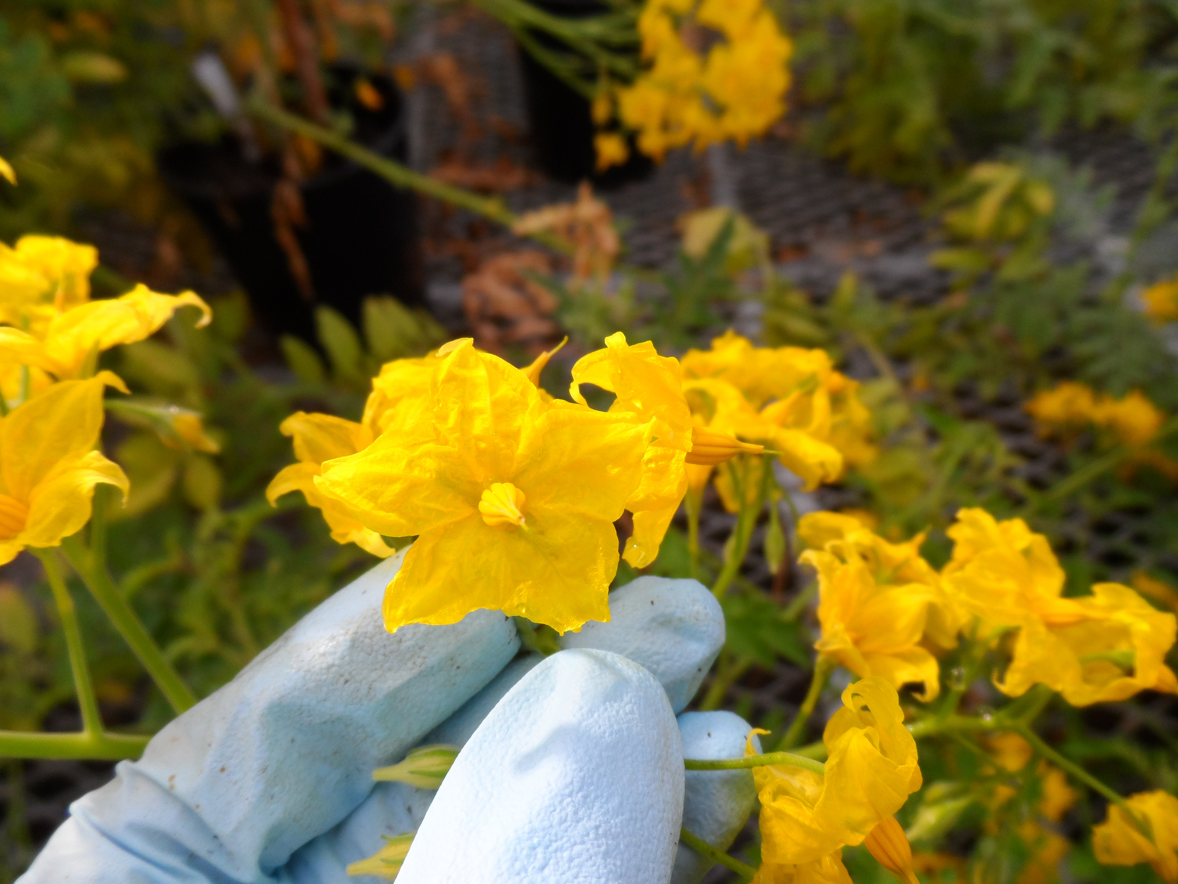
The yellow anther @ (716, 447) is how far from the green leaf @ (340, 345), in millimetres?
140
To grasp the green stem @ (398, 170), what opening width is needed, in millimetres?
4
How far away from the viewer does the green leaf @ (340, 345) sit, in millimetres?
240
